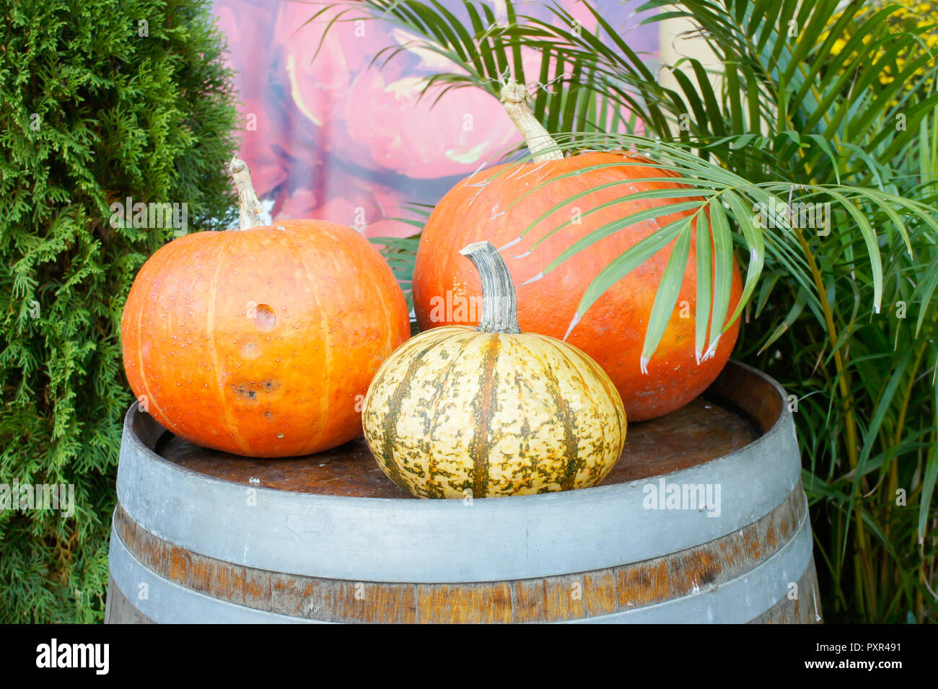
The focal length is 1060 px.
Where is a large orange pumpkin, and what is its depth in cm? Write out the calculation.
Position in the image: (573, 275)
Opposite edges: (458, 185), (716, 374)
Span in pixels = sqrt((716 - 458)^2 + (374 - 185)^2) = 320 px
Actual span ≈ 33.0 cm
Distance = focal length * actual span / span in pixels = 1060 * 33.0 / 320 = 109.3 cm
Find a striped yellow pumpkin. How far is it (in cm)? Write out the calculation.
Position in the image: (491, 407)
Opposite edges: (366, 395), (625, 416)
Span in pixels = sqrt((625 - 366)^2 + (416 - 395)^2) = 260 px
Actual span ≈ 22.1 cm
Distance = focal length * actual span / span in pixels = 1060 * 22.1 / 260 = 90.1 cm
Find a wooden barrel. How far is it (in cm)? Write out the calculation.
Position in the image: (477, 553)
Opposite edges: (111, 547), (809, 525)
Span in pixels = sqrt((809 - 111)^2 + (547 - 525)^2) = 698 px
Actual span ≈ 56.6 cm
Distance = focal length * actual span / span in pixels = 1060 * 56.6 / 698 = 86.0 cm
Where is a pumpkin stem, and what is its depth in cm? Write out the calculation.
Position in the image: (494, 290)
Opposite edges: (481, 242), (506, 332)
Span in pixels = sqrt((506 - 481)^2 + (332 - 242)^2) = 93 px
Actual span ≈ 8.5 cm
Distance = focal length * actual span / span in pixels = 1060 * 8.5 / 93 = 96.9 cm
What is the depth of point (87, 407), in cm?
154.4
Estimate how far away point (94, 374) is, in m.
1.536
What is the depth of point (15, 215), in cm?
140.6
